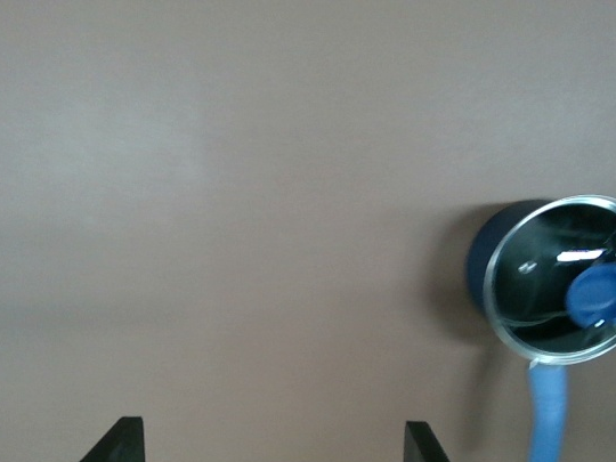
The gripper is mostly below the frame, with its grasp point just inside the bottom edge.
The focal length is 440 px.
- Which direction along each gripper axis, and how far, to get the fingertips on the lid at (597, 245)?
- Right by 29.7 centimeters, up by 7.1 centimeters and forward by 27.1 centimeters.
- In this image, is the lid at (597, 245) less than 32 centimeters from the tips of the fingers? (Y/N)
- N.
